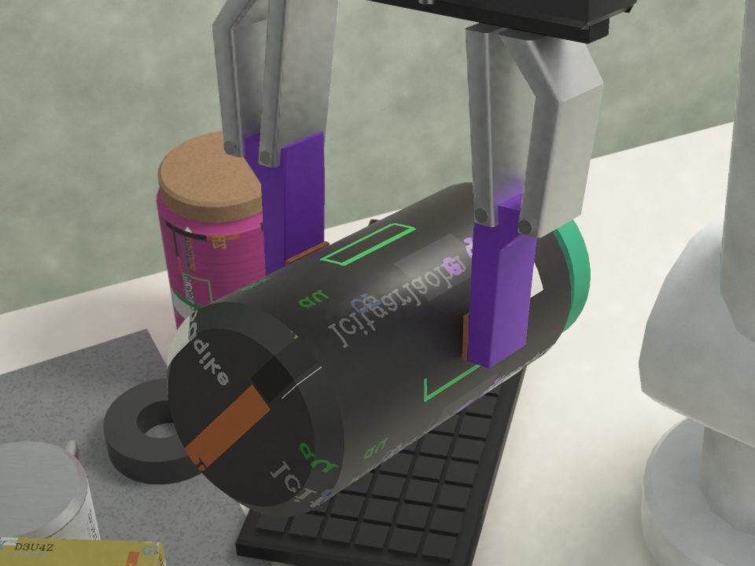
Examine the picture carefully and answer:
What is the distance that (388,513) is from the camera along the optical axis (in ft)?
3.181

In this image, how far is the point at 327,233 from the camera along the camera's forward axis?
1.198 meters

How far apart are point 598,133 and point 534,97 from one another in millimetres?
1116

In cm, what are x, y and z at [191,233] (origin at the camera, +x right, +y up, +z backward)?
(-10.7, 2.8, -100.0)

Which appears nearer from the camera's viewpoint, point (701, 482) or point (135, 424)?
point (701, 482)

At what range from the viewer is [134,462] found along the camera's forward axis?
101.1 centimetres

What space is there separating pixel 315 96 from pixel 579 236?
10.6 cm

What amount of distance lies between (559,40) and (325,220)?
107.7 centimetres

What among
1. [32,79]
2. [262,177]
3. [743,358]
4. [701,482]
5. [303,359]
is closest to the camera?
[303,359]

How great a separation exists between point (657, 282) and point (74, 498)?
44.9 cm

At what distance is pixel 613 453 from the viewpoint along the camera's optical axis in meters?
1.022

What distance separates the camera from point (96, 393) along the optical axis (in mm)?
1082

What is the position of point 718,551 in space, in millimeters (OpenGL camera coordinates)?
(180, -142, -915)

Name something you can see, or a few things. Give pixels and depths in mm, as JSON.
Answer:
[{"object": "jar", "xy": [351, 354], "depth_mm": 494}]

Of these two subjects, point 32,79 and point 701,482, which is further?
point 32,79

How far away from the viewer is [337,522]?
3.171 feet

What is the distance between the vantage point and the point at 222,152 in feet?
3.361

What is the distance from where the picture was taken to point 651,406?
1.051 meters
